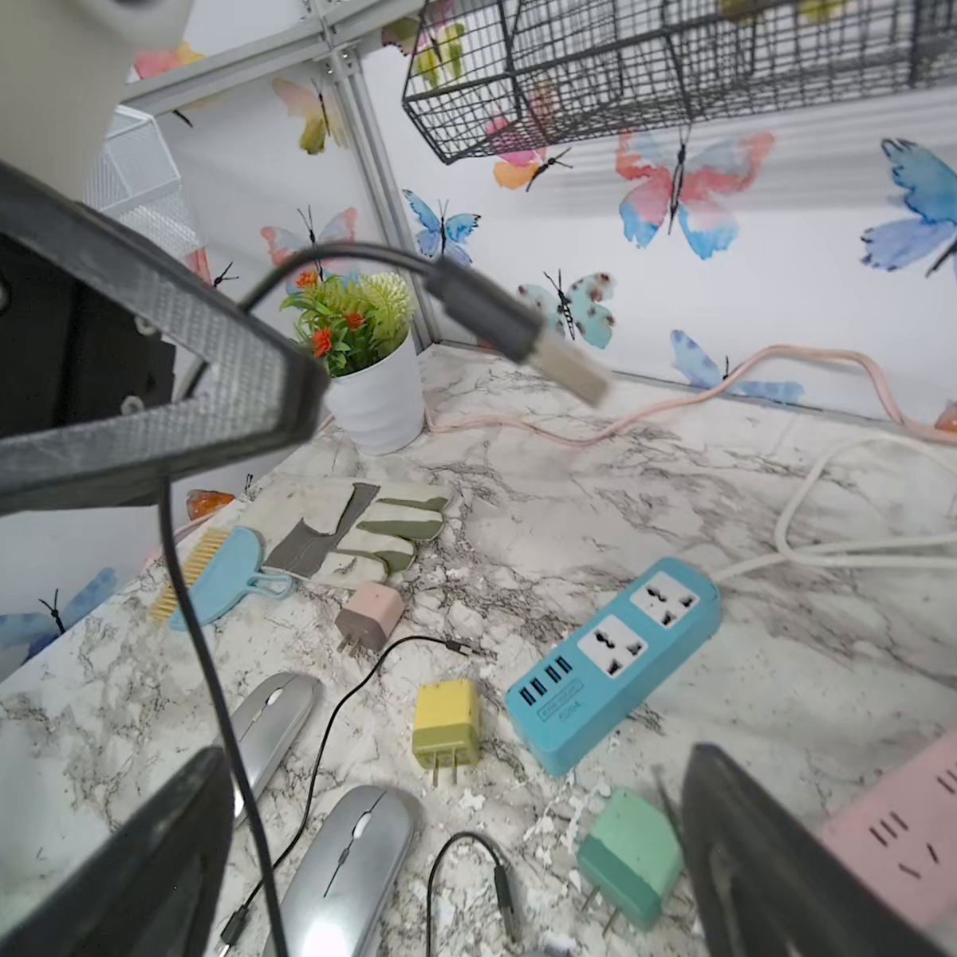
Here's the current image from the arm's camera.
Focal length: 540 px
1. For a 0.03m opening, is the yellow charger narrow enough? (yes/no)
no
